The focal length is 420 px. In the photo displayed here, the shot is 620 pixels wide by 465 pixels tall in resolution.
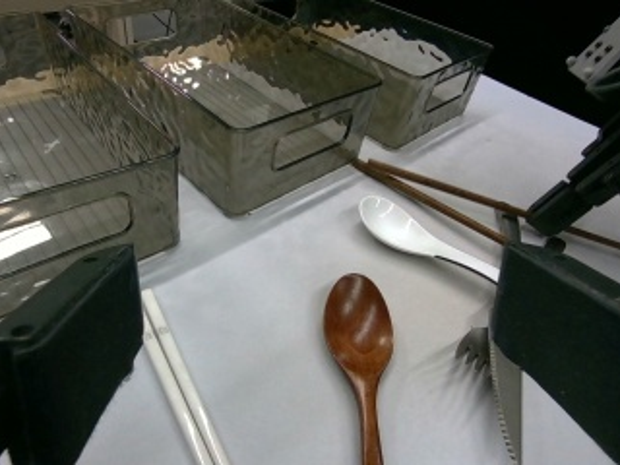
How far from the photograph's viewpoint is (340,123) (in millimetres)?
334

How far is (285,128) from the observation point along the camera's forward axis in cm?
28.8

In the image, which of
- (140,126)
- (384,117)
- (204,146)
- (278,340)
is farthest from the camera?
(384,117)

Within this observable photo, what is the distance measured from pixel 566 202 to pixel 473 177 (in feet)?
0.31

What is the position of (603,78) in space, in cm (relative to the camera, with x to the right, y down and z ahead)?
(18.9, -10.0, 28.1)

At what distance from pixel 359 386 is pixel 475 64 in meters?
0.36

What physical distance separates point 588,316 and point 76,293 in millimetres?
85

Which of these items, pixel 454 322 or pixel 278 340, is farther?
pixel 454 322

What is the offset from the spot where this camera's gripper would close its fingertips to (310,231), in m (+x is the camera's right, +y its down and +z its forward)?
(-0.002, -0.008, 0.204)

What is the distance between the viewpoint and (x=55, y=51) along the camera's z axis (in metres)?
0.35

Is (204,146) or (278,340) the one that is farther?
(204,146)

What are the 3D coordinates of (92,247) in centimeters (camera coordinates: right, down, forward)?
(-12.4, 0.8, 23.2)

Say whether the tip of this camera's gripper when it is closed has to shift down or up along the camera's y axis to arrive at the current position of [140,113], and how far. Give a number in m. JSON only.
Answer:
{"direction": "up", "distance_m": 0.083}

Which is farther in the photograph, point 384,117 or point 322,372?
point 384,117

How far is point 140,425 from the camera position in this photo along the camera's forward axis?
0.20 metres

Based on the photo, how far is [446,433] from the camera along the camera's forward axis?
0.22 meters

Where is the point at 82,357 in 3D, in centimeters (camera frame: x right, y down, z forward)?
(-3.7, 2.0, 6.6)

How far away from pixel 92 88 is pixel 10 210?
0.17 metres

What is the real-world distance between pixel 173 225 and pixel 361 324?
0.439 feet

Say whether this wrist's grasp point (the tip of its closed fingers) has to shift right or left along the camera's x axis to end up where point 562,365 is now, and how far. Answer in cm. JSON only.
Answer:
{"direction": "right", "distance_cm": 4.3}

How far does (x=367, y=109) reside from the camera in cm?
35.0

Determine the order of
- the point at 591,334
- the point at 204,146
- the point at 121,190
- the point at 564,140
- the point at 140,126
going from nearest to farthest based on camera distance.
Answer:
the point at 591,334, the point at 121,190, the point at 140,126, the point at 204,146, the point at 564,140

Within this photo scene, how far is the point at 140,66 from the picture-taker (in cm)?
31.2

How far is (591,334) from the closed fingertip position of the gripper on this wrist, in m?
0.06

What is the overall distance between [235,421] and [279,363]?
0.132 ft

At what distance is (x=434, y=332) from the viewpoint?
0.886 ft

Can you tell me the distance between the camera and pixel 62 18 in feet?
1.24
